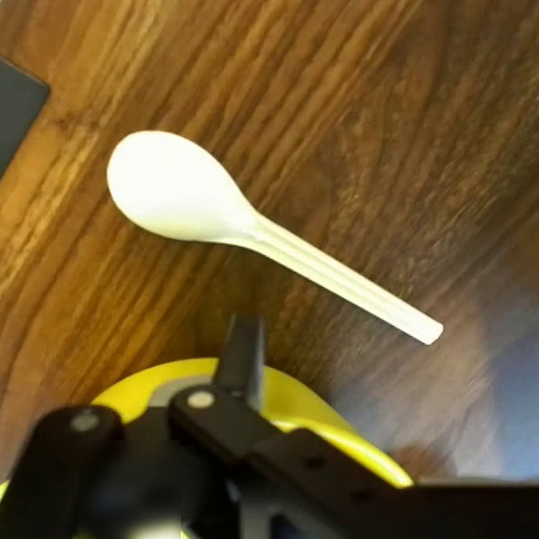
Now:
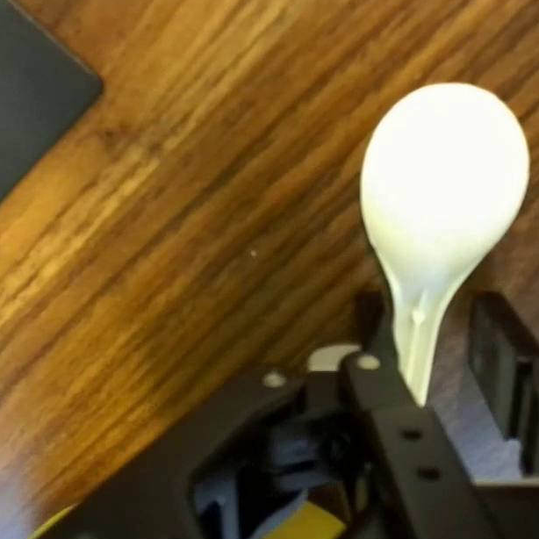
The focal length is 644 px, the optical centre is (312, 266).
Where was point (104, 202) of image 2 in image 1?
[68, 169]
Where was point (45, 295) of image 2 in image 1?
[42, 245]
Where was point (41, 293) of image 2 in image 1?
[39, 244]
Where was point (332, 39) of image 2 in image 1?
[193, 29]
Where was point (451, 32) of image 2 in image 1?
[270, 9]
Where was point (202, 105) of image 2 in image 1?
[118, 90]
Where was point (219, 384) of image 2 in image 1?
[179, 288]
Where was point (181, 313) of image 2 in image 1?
[139, 240]
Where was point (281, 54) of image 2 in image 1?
[162, 45]
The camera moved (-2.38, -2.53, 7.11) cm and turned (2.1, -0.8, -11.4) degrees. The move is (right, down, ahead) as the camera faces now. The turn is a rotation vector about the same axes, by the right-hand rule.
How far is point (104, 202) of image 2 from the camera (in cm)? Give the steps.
Same point in image 1: (68, 169)
Lens distortion: small
Without the rotation = (68, 169) rotated by (-2.1, 0.8, 11.4) degrees = (101, 148)
Parallax in y = 148 - 202 = -54 px
Pixels from centre = 148 - 266 = -118 px
Depth = (focal length * move down - pixels from centre * move ahead) / parallax = (644 * (-2.53) - (-118) * 7.11) / (-54) = (-1629.32 - (-838.98)) / (-54) = -790.34 / (-54) = 14.6 cm
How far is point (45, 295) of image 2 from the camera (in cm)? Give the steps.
Same point in image 1: (42, 245)
Lens distortion: small
Without the rotation = (42, 245) rotated by (-2.1, 0.8, 11.4) degrees = (60, 217)
Parallax in y = 217 - 295 = -78 px
Pixels from centre = 217 - 266 = -49 px
Depth = (focal length * move down - pixels from centre * move ahead) / parallax = (644 * (-2.53) - (-49) * 7.11) / (-78) = (-1629.32 - (-348.39)) / (-78) = -1280.93 / (-78) = 16.4 cm
